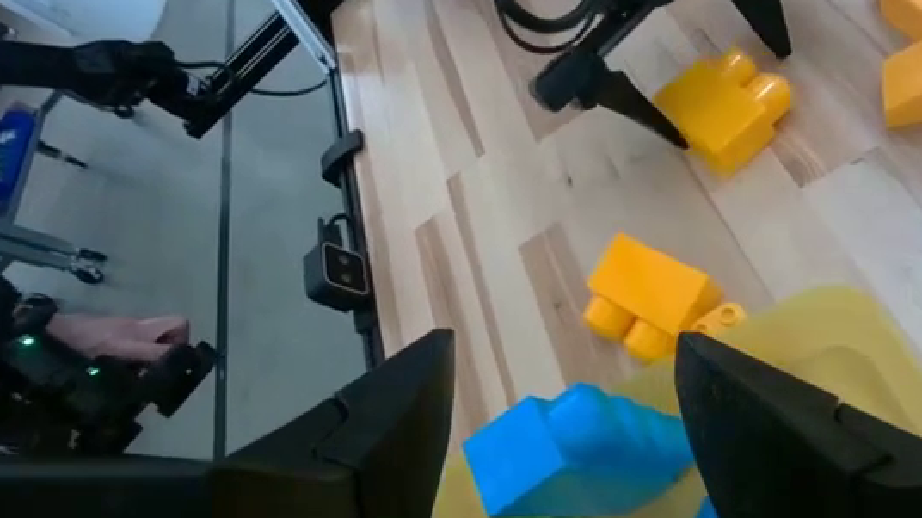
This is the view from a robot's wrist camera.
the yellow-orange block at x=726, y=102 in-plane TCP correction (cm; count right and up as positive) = [+11.2, +2.6]
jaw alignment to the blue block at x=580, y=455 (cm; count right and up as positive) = [+1.3, -8.6]
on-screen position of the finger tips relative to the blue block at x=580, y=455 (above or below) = above
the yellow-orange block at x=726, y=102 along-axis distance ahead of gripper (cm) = 24.4
